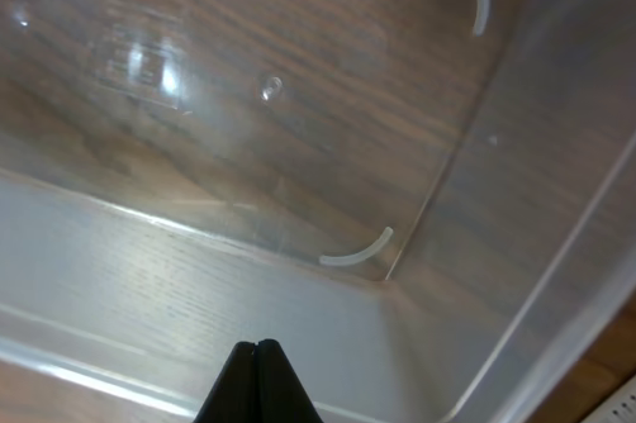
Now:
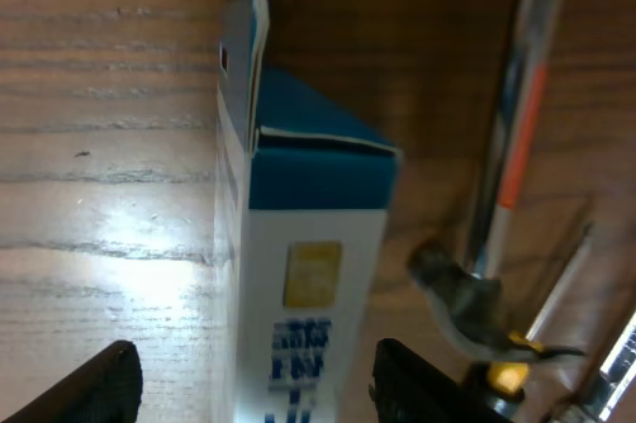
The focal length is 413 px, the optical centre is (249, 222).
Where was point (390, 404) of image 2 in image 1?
on the gripper
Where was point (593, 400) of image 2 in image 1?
out of view
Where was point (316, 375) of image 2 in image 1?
moved
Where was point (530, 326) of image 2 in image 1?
out of view
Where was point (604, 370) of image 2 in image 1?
out of view
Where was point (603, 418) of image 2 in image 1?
out of view
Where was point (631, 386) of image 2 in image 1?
out of view
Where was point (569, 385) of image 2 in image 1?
out of view
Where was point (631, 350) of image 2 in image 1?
out of view
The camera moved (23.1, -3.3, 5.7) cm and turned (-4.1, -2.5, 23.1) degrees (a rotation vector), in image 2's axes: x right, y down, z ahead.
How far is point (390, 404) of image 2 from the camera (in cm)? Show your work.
Same point in image 1: it moves with the camera, so can't triangulate
Depth by eye ≈ 8.5 cm
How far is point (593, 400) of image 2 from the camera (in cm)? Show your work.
Same point in image 1: out of view, so can't triangulate
Depth by eye ≈ 17.4 cm
